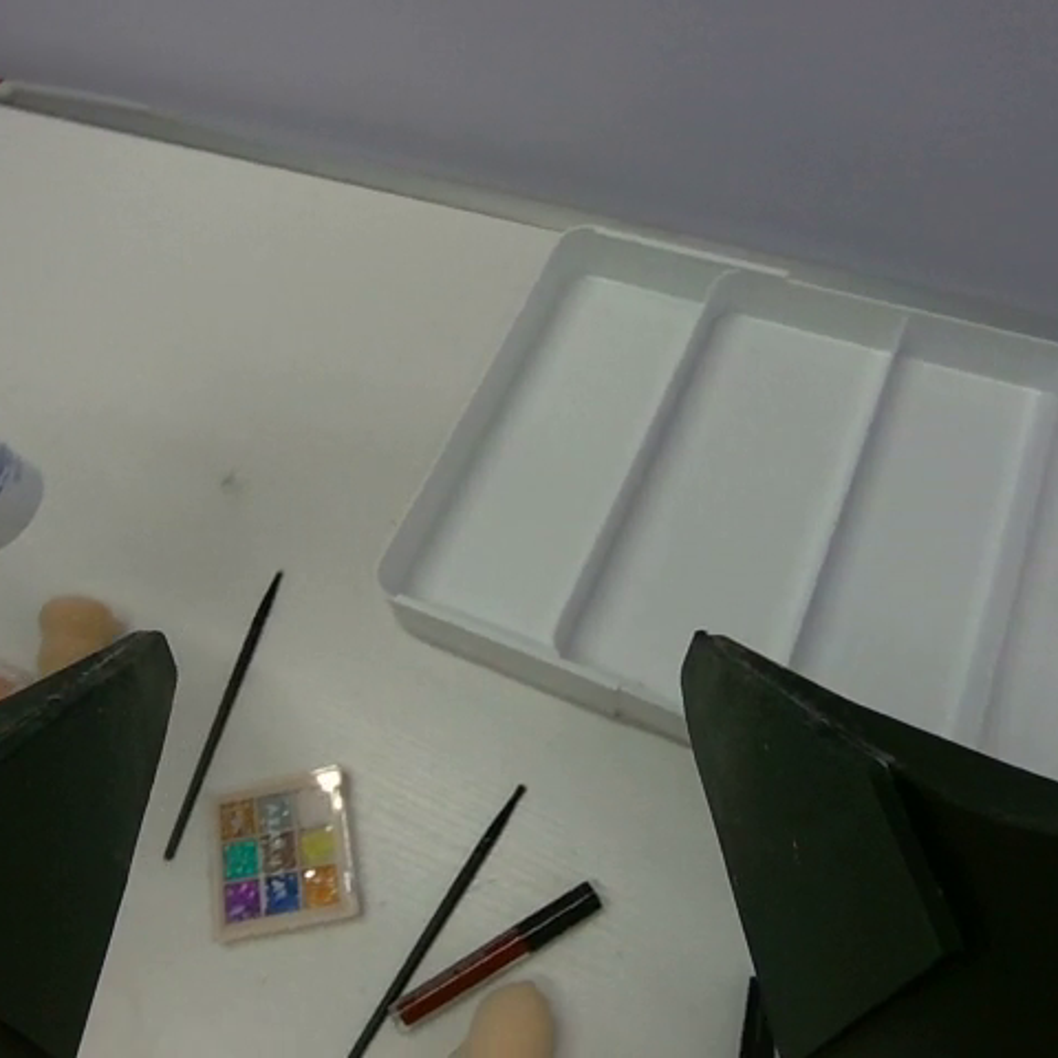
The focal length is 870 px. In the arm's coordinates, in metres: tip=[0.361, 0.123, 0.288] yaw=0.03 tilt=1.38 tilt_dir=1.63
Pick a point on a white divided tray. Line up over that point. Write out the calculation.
White divided tray: pixel (867, 490)
Spot straight below the gripper: (524, 881)
Error right in the picture ~ 0.190 m
Error up in the picture ~ 0.187 m
Picture right, in the arm's axes = (cos(yaw), sin(yaw)) = (cos(0.03), sin(0.03)) = (1.000, 0.030)
Picture up, in the arm's axes = (-sin(yaw), cos(yaw)) = (-0.030, 1.000)
Move = error right * picture right + error up * picture up = 0.190 * (1.000, 0.030) + 0.187 * (-0.030, 1.000) = (0.184, 0.193) m
Goal = tip + move = (0.361, 0.123) + (0.184, 0.193) = (0.545, 0.316) m
Distance to move = sqrt(0.184**2 + 0.193**2) = 0.267 m
Lined up already (within 0.02 m)? 0.267 >= 0.02, so no
